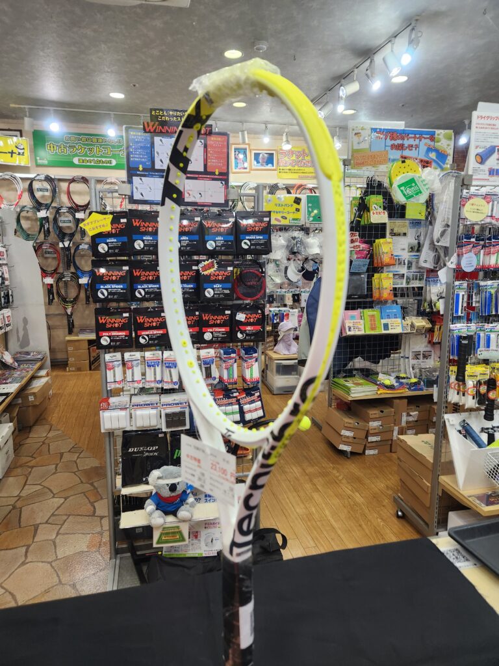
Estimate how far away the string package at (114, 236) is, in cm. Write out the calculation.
Edge pixels: (114, 211), (114, 258)
Real size ≈ 18.2 cm
Size in the image = 258 - 211 = 47 px
Focal length ≈ 440 px
Distance = focal length × real size / size in the image = 440 × 18.2 / 47 = 170.4 cm
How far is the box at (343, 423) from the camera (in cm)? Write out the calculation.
Edge pixels: (325, 416), (366, 432)
Real size ≈ 34.8 cm
Size in the image = √((366 - 325)² + (432 - 416)²) = 44 px
Distance = focal length × real size / size in the image = 440 × 34.8 / 44 = 348.0 cm
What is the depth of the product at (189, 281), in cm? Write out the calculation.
Edge pixels: (188, 261), (189, 302)
Real size ≈ 16.4 cm
Size in the image = √((189 - 188)² + (302 - 261)²) = 41 px
Distance = focal length × real size / size in the image = 440 × 16.4 / 41 = 176.0 cm
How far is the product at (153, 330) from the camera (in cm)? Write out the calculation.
Edge pixels: (151, 308), (151, 348)
Real size ≈ 14.9 cm
Size in the image = 348 - 308 = 40 px
Distance = focal length × real size / size in the image = 440 × 14.9 / 40 = 163.9 cm
